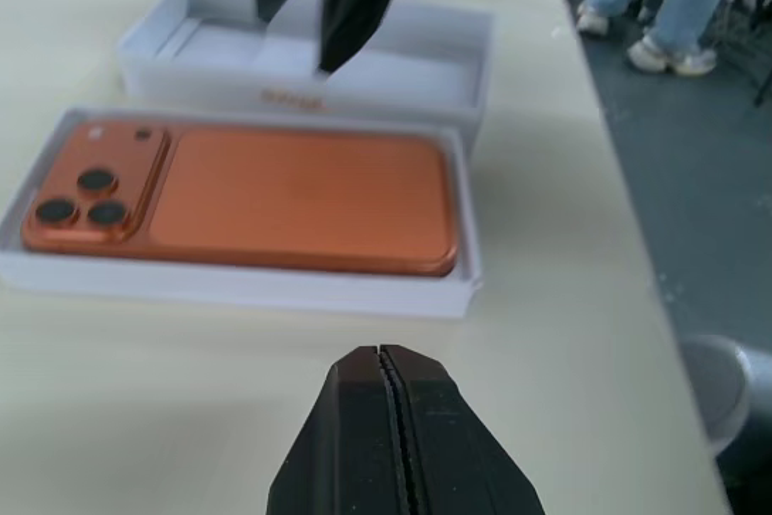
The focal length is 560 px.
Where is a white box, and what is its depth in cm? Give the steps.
Pixel: (295, 290)
Opposite edges: (17, 192), (475, 224)
Span in pixels = sqrt((475 - 17)**2 + (224 - 192)**2) = 459 px
Real span ~ 17.6 cm
Distance from the camera = focal length * real span / span in pixels = 560 * 17.6 / 459 = 21.5 cm
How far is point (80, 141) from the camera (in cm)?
22.7
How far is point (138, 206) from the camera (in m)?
0.207
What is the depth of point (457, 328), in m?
0.207
